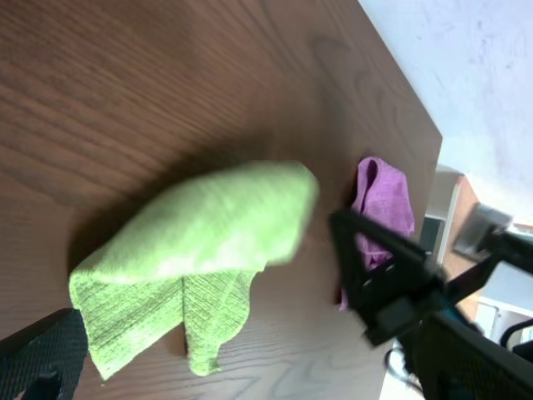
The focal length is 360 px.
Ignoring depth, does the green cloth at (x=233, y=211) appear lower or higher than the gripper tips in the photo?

higher

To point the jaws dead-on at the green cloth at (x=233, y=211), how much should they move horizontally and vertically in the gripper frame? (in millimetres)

left by 11 millimetres, then down by 63 millimetres

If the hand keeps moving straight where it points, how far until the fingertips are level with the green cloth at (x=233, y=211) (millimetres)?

around 186 millimetres

